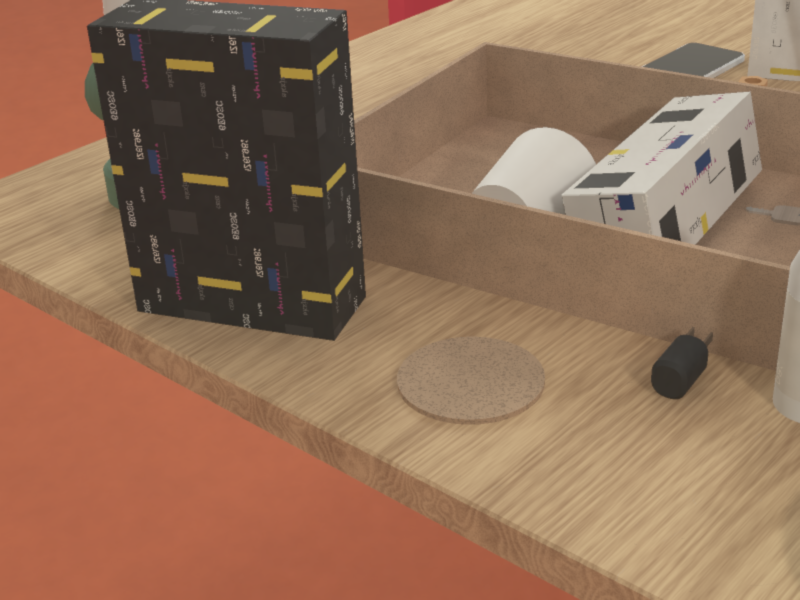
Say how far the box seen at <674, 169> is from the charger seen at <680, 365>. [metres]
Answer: It's about 0.180 m.
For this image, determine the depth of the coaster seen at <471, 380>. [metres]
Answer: It's about 0.795 m away.
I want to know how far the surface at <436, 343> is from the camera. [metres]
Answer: I'd estimate 0.836 m.
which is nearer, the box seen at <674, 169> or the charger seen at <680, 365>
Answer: It looks like the charger is nearer.
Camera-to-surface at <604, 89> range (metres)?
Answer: It's about 1.107 m away.
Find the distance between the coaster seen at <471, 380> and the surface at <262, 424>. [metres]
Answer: roughly 0.142 m
